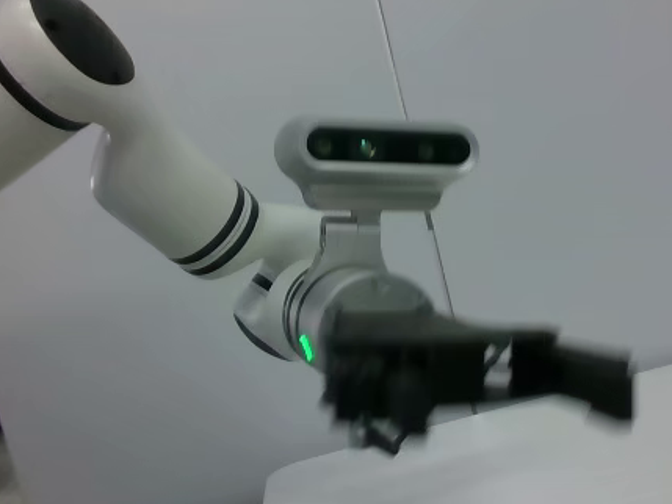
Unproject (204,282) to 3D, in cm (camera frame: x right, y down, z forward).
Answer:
(-11.0, 2.6, 80.7)

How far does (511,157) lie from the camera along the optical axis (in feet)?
2.596

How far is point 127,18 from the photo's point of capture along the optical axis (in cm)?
77.3

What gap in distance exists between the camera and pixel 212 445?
82.8cm

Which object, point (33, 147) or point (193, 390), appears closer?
point (33, 147)

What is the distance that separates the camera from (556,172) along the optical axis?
0.793 m

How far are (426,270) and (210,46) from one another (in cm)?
25.6

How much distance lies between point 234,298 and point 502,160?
255 millimetres

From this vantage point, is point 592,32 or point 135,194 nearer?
point 135,194

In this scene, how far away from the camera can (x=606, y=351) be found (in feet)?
2.676

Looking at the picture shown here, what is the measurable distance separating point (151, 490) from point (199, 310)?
0.162 m

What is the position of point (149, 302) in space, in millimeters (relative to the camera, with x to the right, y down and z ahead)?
(-155, 43, 811)

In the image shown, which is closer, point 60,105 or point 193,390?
point 60,105

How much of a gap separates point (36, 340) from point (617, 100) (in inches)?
20.72

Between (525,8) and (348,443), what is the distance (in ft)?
1.301

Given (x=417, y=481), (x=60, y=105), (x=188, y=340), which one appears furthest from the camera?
(x=188, y=340)

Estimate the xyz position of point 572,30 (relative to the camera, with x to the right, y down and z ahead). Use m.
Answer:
(0.197, -0.185, 0.778)

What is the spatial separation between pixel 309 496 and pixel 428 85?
13.58 inches

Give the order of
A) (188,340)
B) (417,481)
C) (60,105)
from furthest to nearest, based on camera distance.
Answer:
(188,340), (417,481), (60,105)

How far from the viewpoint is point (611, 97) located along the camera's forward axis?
0.786m

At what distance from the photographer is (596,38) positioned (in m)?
0.779

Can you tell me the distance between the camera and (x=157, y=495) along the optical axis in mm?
834

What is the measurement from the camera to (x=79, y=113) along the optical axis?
0.425 m
